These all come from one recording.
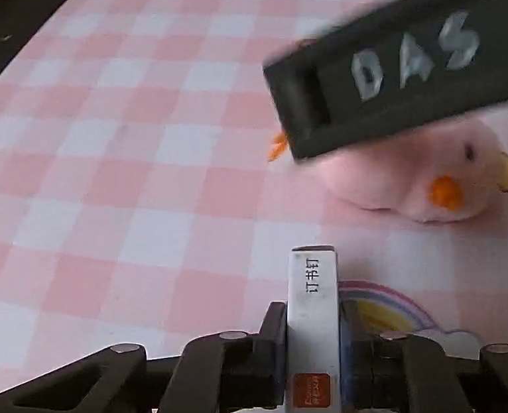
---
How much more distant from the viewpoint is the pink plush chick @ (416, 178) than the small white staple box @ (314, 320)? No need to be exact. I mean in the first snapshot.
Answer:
48mm
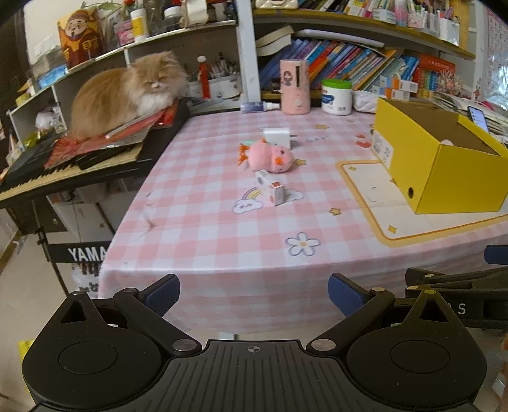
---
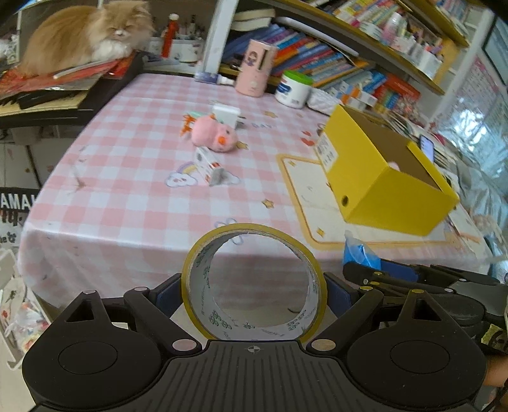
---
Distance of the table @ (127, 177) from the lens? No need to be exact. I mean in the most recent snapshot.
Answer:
296mm
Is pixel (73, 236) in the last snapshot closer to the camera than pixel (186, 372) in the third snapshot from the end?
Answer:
no
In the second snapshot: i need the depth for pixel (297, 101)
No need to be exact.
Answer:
626mm
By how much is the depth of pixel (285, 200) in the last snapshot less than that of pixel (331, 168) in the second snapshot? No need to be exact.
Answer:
57mm
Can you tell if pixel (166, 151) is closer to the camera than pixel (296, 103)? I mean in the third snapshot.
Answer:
yes
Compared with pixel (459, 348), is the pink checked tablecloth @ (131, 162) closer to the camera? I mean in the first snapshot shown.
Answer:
no
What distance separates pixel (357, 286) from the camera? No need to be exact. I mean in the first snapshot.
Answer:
186mm
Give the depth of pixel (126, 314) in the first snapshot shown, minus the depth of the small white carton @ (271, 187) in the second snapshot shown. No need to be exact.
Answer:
-148mm
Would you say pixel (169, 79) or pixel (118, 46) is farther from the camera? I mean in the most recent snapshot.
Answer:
pixel (169, 79)
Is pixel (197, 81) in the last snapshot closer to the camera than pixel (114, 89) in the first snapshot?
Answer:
no
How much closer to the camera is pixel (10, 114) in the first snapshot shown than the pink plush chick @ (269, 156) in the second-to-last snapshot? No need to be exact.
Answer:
124mm
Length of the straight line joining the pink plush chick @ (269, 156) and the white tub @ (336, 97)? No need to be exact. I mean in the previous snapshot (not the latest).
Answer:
397mm
